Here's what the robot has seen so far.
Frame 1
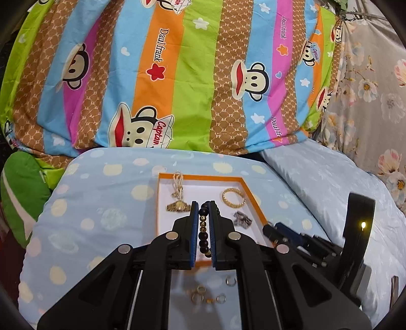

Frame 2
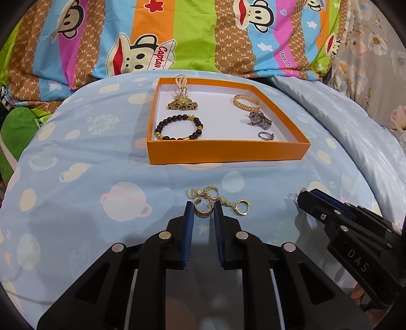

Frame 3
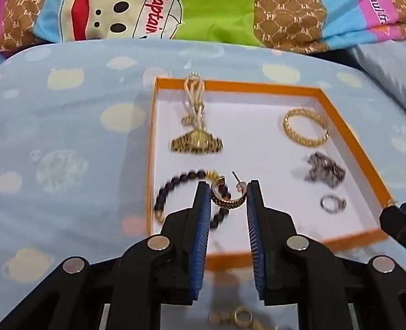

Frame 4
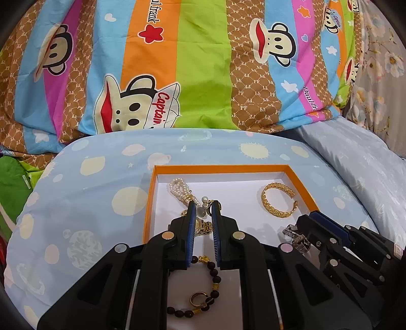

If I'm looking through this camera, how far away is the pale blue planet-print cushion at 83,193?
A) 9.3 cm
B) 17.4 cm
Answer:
B
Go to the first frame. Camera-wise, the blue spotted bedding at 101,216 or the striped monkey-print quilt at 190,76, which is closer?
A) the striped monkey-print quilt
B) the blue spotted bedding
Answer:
B
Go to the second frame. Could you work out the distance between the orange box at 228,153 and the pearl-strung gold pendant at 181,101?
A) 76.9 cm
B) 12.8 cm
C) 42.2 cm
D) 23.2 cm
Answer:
B
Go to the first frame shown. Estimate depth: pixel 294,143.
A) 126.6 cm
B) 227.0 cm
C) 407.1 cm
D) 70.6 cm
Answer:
D
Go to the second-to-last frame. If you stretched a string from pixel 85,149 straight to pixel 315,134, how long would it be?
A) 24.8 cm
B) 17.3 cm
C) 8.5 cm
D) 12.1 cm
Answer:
A
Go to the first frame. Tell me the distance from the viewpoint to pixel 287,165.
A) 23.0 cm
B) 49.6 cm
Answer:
B
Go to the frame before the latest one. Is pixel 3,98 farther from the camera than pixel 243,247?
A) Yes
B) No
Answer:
A
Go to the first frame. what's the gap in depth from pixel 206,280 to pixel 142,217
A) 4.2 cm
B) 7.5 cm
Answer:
B
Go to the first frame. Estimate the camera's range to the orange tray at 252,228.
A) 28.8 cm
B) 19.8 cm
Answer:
A
